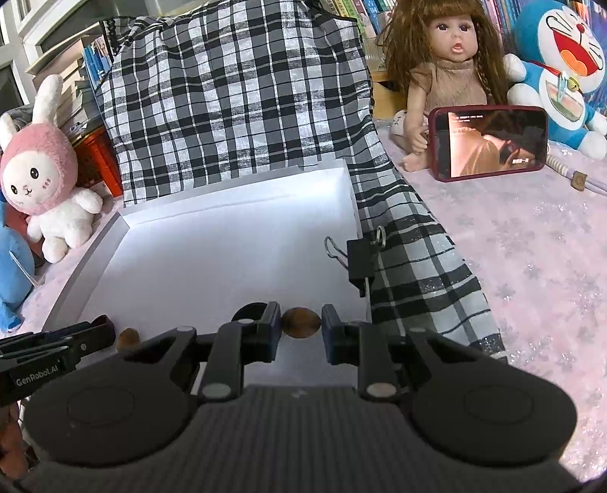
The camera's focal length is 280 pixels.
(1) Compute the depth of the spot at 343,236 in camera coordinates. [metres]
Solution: Approx. 0.235 m
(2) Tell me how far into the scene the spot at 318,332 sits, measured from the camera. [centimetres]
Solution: Approx. 17.6 cm
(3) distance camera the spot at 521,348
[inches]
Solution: Approx. 5.1 in
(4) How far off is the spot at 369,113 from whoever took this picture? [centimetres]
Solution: Approx. 33.5 cm
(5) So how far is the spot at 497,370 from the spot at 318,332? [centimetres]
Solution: Approx. 13.1 cm
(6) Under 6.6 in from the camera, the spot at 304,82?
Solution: No
